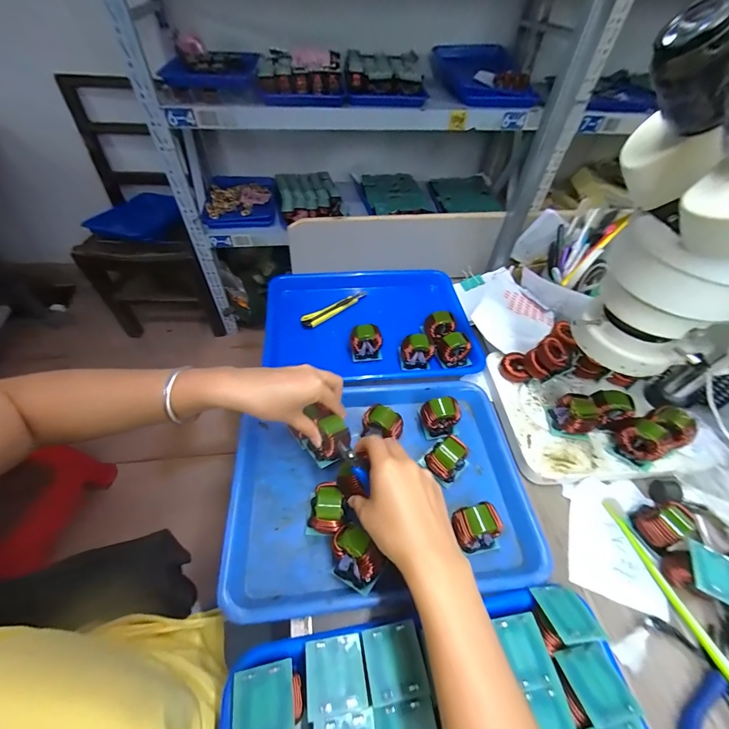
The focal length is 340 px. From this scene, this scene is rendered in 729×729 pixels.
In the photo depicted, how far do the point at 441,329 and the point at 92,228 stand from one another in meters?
1.442

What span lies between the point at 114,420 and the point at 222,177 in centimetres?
145.5

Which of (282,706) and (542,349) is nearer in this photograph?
(282,706)

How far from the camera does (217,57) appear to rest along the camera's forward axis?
43.72 inches

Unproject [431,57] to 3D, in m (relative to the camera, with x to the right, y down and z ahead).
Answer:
(0.229, -1.052, 1.153)

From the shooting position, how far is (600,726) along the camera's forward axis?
250 mm

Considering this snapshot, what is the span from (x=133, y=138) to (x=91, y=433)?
5.157 feet

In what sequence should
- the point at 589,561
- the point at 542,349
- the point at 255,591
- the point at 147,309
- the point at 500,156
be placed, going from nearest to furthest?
the point at 255,591, the point at 589,561, the point at 542,349, the point at 500,156, the point at 147,309

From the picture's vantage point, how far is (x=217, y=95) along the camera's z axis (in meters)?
0.936

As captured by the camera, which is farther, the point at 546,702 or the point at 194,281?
the point at 194,281

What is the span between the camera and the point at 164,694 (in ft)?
0.722

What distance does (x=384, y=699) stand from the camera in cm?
25.4

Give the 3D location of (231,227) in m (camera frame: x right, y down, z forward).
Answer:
(-0.485, -0.498, 1.225)

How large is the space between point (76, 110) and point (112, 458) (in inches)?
54.10

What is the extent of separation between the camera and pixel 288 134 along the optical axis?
106.6cm

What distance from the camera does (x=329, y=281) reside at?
0.636 m

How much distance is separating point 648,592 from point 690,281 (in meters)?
0.322

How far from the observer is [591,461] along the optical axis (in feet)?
1.368

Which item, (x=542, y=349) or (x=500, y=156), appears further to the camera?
(x=500, y=156)

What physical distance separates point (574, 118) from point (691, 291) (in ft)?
3.755

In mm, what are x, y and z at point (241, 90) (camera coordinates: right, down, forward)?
(-337, -752, 924)

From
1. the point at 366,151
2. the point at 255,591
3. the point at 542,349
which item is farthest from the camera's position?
the point at 366,151

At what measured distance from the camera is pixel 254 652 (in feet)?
0.934
